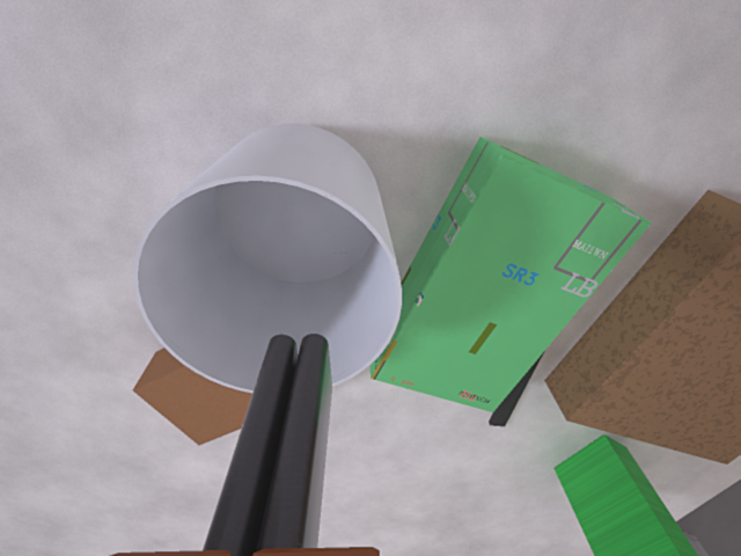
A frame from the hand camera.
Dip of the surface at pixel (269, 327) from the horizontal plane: 89°
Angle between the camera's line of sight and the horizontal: 58°
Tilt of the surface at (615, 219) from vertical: 90°
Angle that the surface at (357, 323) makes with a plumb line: 1°
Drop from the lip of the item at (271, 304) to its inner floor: 8.3 centimeters
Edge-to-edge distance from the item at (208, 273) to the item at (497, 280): 2.7 centimeters
